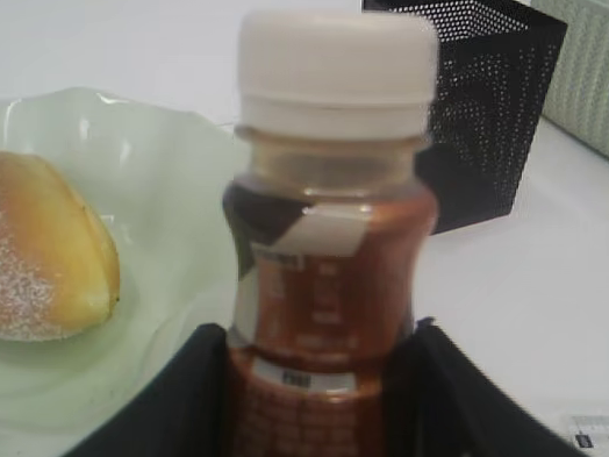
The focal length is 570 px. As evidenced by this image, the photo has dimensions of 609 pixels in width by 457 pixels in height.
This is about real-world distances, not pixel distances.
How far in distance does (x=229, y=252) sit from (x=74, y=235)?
0.06 m

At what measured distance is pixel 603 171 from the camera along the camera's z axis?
36.4 cm

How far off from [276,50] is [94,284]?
0.501 feet

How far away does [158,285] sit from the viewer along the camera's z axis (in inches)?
10.53

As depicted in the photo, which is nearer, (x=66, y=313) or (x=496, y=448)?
(x=496, y=448)

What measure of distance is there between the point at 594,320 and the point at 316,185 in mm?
221

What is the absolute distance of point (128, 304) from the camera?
0.26 meters

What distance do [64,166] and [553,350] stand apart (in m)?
0.25

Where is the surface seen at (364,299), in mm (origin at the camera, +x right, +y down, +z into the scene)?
(10, 11, 92)

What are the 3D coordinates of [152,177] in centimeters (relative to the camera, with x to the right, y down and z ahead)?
(-7.6, -2.6, 28.8)

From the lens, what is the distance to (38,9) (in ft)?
1.86

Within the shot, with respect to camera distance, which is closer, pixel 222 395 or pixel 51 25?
pixel 222 395

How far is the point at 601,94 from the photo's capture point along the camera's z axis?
1.181ft

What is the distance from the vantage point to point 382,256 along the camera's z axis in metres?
0.09

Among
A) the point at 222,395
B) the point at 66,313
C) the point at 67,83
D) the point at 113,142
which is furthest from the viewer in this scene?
the point at 67,83

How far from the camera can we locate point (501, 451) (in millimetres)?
75

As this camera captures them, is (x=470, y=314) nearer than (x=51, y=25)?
Yes

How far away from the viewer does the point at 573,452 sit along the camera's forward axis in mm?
74

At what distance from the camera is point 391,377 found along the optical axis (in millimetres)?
97

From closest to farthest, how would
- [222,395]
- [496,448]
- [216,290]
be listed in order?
[496,448] < [222,395] < [216,290]

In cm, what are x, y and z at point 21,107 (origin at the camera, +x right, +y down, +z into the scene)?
(-14.4, -6.2, 29.3)

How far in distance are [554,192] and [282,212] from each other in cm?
29.8

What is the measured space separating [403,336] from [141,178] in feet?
0.72
